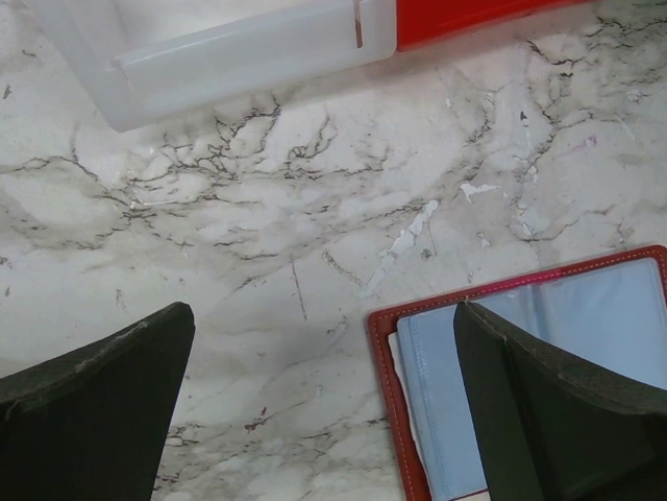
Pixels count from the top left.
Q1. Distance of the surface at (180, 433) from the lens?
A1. The surface at (180, 433) sits 21.7 centimeters from the camera.

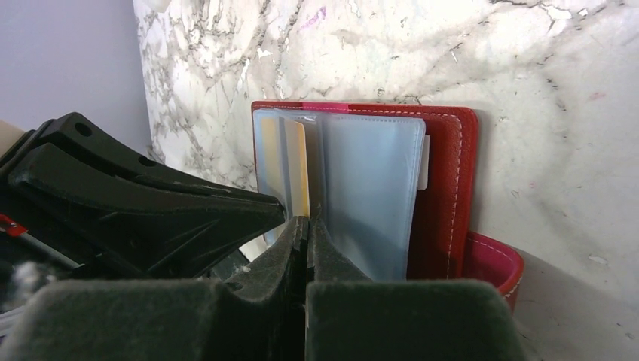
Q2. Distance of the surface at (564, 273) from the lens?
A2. The surface at (564, 273) sits 9.0 centimeters from the camera.

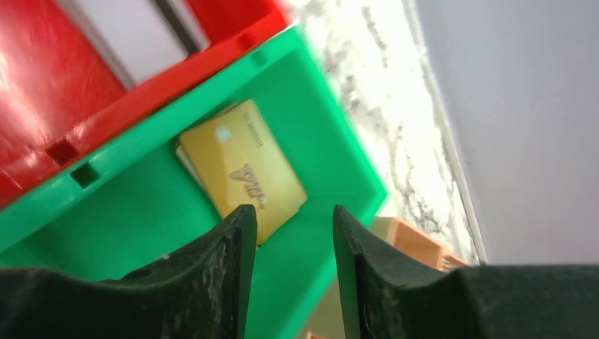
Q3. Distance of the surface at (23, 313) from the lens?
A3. The surface at (23, 313) sits 3.3 centimeters from the camera.

